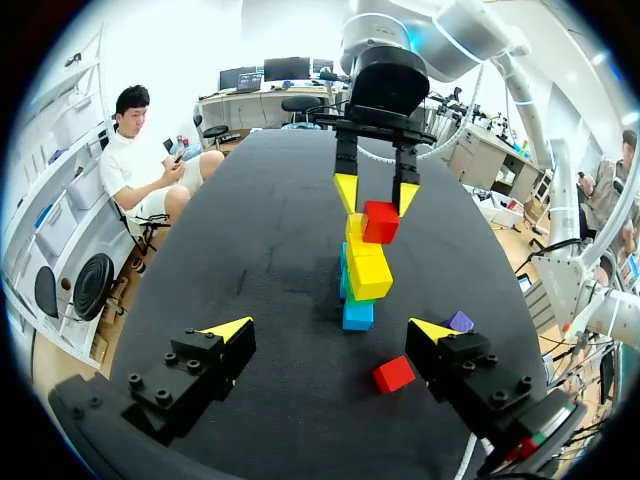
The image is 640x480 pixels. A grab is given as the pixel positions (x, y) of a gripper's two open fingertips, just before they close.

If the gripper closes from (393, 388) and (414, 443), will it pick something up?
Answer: No

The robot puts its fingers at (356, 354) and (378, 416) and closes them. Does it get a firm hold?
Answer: No

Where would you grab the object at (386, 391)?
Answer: [[381, 345], [398, 406]]

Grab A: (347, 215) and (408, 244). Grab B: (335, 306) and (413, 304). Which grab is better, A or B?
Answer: A

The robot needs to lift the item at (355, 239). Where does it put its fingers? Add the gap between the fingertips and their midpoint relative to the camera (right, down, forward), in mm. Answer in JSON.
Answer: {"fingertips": [[332, 233], [411, 252]], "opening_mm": 83, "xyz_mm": [43, -2, 208]}

